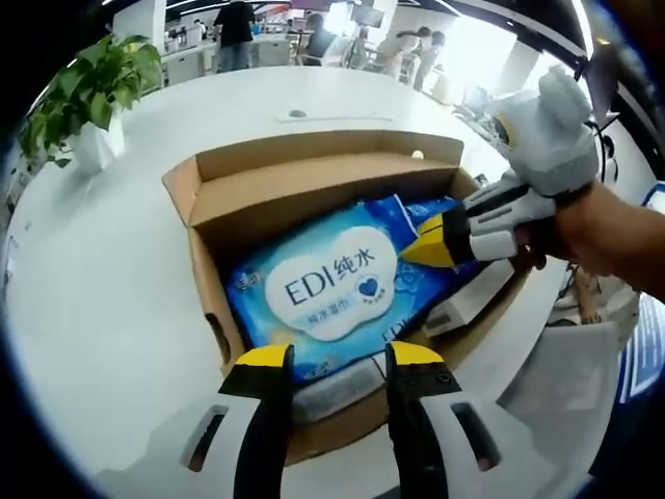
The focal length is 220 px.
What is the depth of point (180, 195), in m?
0.120
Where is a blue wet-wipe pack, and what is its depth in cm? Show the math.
Position in the image: (334, 291)
Edges: (311, 224), (380, 351)
Apparent size = √((380 − 311)² + (351 − 224)²) = 145 px
True size ≈ 11.8 cm
Depth = focal length × true size / apparent size = 220 × 11.8 / 145 = 17.9 cm
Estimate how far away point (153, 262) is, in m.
0.182
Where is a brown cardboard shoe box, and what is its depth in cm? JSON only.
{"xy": [239, 194], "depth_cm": 16.2}
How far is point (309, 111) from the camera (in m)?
0.422
